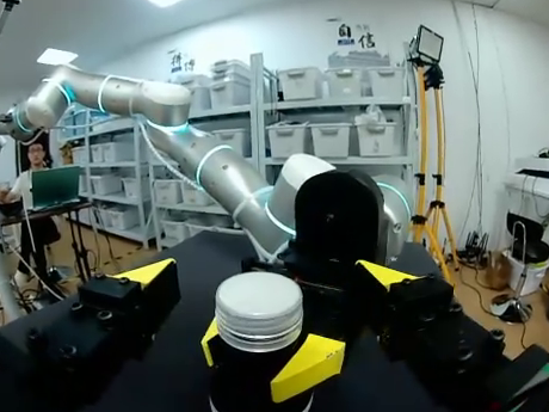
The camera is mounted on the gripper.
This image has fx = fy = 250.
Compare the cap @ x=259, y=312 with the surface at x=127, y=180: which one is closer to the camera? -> cap @ x=259, y=312
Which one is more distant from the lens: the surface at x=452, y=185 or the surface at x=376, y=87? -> surface at x=452, y=185
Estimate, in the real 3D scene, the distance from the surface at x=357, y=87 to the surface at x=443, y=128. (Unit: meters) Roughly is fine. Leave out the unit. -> 0.9
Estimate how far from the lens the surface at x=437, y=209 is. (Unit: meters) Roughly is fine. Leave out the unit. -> 1.7
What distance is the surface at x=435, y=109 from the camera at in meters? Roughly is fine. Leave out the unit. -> 1.7
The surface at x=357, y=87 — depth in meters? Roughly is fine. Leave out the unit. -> 1.6
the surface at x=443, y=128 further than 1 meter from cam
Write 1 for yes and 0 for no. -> 1
